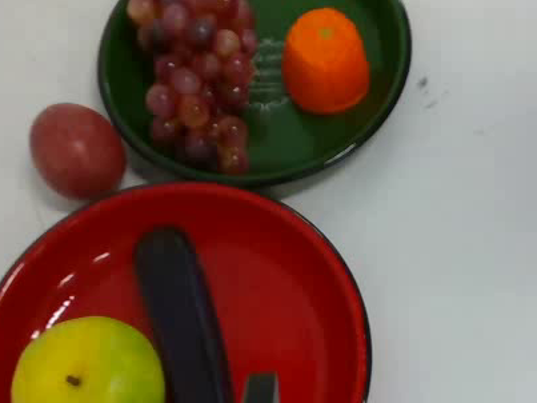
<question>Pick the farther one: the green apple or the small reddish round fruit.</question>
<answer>The small reddish round fruit.</answer>
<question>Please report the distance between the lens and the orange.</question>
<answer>53.6 centimetres.</answer>
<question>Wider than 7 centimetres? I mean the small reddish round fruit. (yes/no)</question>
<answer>No.</answer>
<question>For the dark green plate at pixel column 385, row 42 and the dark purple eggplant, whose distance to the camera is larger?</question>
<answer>The dark green plate.</answer>
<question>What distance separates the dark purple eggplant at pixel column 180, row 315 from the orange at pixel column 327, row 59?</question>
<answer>19.9 centimetres.</answer>
